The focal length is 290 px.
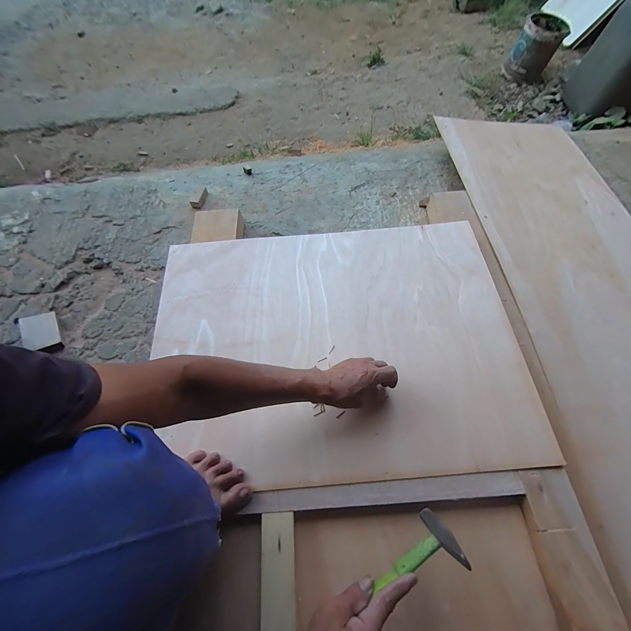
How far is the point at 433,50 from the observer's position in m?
1.515

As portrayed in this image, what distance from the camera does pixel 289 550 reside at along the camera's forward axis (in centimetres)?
45.0

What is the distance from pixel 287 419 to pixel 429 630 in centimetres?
36.4

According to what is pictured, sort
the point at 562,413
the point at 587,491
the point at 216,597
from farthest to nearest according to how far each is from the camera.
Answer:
1. the point at 562,413
2. the point at 587,491
3. the point at 216,597

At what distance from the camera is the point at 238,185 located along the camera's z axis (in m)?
0.950

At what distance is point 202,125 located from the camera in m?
1.273

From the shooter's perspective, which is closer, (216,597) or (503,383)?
(216,597)

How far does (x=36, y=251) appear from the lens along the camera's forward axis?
84.7 cm

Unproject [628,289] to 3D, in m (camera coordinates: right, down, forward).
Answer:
(0.766, -0.064, 0.718)

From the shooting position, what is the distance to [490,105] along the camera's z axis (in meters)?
1.297

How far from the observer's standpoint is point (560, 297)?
0.684 m

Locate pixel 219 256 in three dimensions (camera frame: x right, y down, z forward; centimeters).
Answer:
(-23.2, -14.3, 70.9)

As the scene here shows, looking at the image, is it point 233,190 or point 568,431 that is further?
point 233,190

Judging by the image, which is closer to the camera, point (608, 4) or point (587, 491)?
point (587, 491)

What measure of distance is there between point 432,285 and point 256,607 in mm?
630

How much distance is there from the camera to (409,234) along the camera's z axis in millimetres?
706

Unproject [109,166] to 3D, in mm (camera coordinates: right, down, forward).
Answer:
(-815, -589, 1157)

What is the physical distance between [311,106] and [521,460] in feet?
4.894

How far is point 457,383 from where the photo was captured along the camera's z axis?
1.813 feet

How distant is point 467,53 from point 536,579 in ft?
6.715

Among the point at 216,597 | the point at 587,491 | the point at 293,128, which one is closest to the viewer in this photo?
the point at 216,597

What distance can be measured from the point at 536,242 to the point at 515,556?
683 millimetres

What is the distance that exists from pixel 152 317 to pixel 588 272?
1105mm
